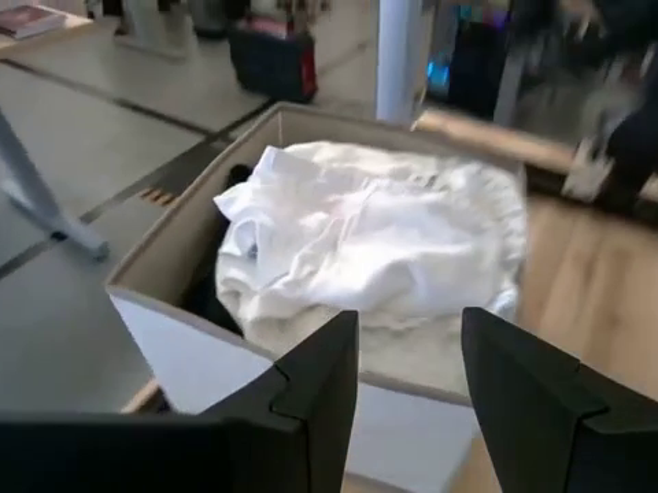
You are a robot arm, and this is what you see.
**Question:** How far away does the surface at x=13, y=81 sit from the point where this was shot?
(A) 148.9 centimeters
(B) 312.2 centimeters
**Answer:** B

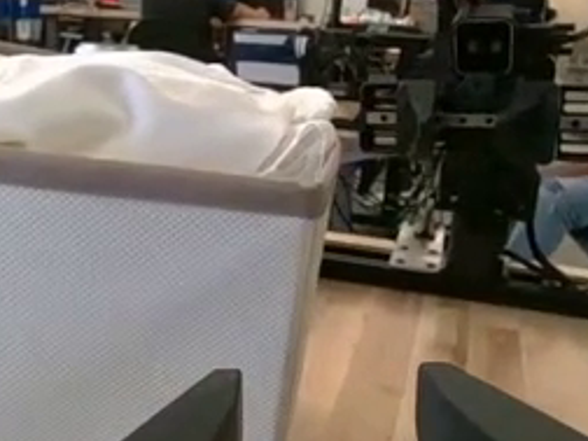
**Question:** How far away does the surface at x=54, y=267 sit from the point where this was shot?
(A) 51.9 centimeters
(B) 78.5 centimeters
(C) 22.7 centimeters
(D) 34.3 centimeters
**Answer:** C

